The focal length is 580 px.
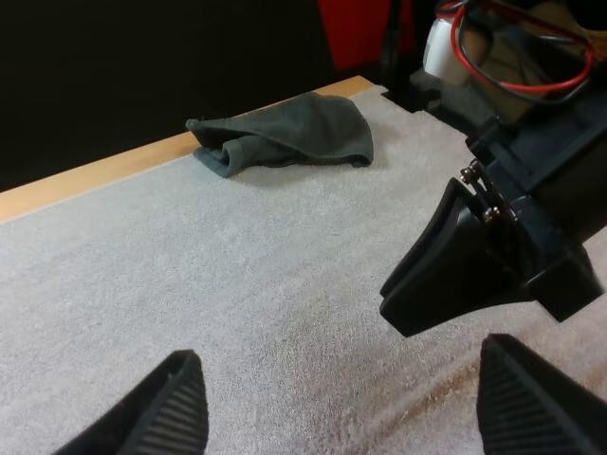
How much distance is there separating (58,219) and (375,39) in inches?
25.32

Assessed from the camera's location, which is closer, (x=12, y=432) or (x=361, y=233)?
(x=12, y=432)

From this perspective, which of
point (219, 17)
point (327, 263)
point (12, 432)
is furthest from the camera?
point (219, 17)

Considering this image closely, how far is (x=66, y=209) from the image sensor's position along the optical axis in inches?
25.27

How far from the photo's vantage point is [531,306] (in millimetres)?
591

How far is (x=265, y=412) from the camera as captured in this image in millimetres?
477

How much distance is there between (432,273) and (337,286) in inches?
11.81

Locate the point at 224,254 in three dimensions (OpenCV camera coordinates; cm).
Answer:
(-10.1, 1.8, 60.8)

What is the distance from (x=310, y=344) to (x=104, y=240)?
0.820ft

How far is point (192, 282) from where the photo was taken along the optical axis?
22.67 inches

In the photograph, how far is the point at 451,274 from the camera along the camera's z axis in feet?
0.95

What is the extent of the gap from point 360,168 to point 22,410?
464 mm

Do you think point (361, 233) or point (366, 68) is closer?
point (361, 233)

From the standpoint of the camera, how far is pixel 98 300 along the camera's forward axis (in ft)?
1.80

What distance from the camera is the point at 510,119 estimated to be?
0.27 m

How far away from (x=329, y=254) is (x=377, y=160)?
0.642ft

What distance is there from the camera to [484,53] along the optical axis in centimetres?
25.8

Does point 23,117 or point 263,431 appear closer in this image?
point 263,431

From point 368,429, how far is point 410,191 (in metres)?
0.34

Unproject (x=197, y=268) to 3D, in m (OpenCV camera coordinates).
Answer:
(-0.125, 0.032, 0.590)

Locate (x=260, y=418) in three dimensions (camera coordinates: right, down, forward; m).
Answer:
(-0.049, 0.148, 0.473)

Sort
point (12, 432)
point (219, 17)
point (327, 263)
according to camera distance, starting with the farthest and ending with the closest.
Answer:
point (219, 17) > point (327, 263) > point (12, 432)

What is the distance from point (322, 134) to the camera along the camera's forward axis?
0.74m
